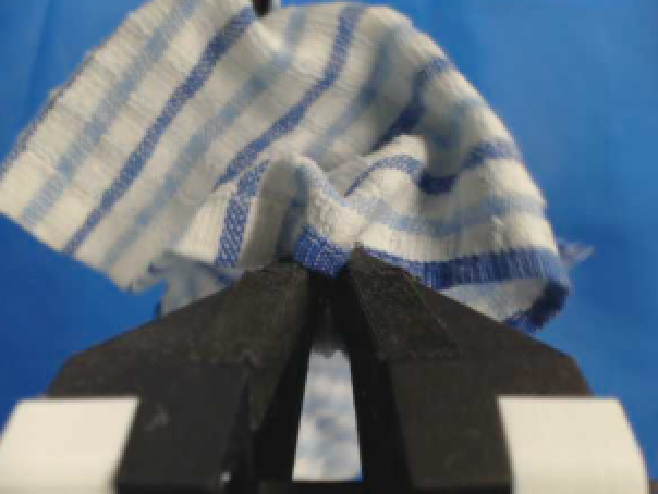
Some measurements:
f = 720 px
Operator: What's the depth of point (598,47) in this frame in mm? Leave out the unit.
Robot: 495
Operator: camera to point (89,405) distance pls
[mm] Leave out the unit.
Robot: 90
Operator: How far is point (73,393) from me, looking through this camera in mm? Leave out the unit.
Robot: 92
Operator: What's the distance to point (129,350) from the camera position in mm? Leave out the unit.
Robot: 97
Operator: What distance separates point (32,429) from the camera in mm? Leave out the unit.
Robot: 90
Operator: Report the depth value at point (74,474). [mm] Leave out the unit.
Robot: 87
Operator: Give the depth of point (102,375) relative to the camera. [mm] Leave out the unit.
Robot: 92
